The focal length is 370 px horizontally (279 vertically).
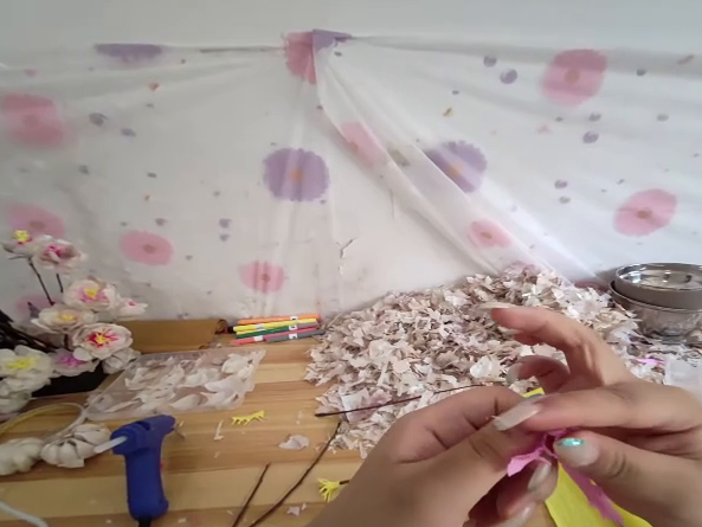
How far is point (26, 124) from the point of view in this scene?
56.2 centimetres

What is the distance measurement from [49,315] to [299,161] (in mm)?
400

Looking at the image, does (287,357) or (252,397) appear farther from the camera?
(287,357)

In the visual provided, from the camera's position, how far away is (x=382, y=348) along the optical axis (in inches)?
20.20

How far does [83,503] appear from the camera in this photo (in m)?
0.374

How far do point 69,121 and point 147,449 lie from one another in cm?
51.9

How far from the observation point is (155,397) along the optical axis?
517mm

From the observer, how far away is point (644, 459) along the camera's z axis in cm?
10.3

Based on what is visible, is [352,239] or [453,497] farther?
[352,239]

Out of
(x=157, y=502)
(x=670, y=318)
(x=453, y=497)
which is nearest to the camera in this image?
(x=453, y=497)

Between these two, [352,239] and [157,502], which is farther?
[352,239]

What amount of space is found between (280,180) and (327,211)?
0.268 ft

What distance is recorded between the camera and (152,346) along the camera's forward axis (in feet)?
2.138

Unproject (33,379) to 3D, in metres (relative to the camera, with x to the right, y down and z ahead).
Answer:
(-0.359, 0.181, 0.472)

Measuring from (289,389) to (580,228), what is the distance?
54.6cm

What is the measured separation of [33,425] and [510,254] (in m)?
0.732

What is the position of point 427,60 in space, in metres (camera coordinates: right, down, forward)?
(0.098, -0.317, 0.486)

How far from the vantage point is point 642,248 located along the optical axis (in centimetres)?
56.3

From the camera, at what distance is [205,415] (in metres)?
0.466

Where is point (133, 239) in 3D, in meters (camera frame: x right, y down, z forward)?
(-0.327, -0.042, 0.652)

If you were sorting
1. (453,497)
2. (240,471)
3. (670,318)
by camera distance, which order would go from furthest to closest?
(670,318)
(240,471)
(453,497)

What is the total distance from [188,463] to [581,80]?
0.759m

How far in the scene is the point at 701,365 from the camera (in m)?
0.416
